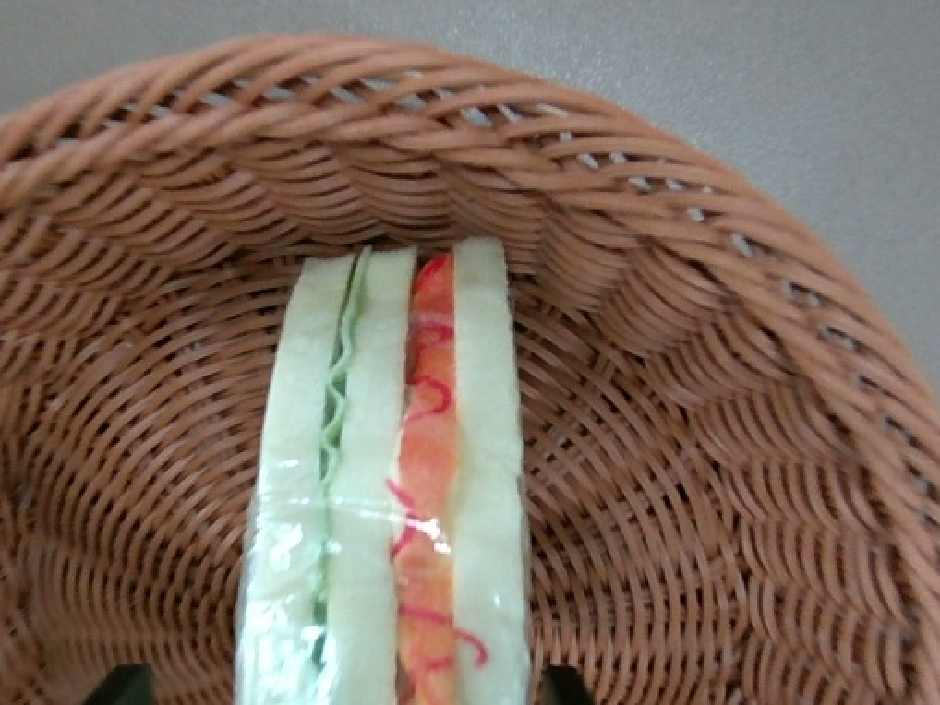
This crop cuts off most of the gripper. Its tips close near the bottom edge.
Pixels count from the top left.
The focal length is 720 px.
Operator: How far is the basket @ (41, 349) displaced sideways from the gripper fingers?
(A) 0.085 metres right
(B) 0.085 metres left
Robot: B
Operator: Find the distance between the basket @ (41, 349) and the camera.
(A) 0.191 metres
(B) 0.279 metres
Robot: A
